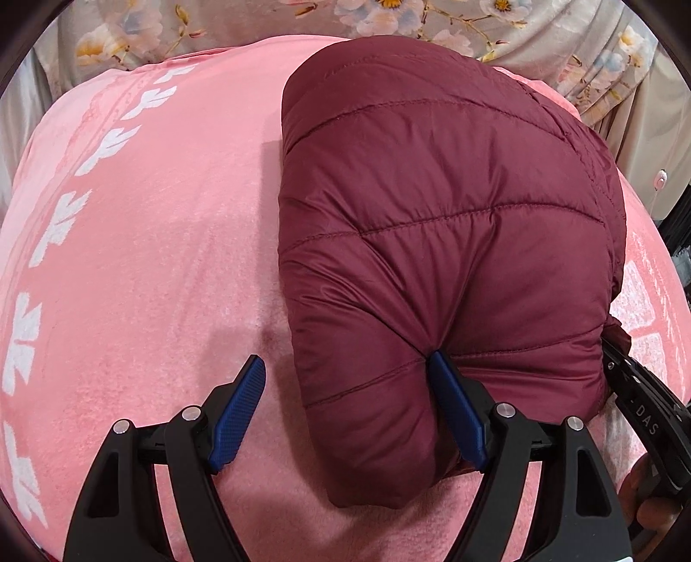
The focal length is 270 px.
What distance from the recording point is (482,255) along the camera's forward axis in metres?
0.10

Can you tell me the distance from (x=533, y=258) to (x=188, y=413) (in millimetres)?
142

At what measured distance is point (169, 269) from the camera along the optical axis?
0.515 ft

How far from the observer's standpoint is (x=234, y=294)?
15.3 cm

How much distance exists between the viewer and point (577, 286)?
90 mm

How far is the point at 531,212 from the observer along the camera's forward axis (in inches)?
3.73

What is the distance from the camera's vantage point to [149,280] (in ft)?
0.50

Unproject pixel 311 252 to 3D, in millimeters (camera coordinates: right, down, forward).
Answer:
(-13, -14, 99)

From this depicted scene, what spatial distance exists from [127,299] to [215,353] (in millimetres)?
87

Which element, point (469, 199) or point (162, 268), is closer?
point (469, 199)

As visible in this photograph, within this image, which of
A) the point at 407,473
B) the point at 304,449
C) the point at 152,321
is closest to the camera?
the point at 407,473

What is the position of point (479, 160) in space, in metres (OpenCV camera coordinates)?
(0.057, -0.056, 0.096)

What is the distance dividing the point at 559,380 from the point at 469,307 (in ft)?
0.20

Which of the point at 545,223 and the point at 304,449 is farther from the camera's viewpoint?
the point at 304,449

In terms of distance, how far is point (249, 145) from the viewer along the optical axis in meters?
0.22

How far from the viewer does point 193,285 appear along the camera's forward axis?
153 mm

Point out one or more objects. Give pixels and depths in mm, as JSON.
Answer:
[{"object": "pink blanket", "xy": [151, 259], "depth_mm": 159}]

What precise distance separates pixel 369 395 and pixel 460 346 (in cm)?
4.9
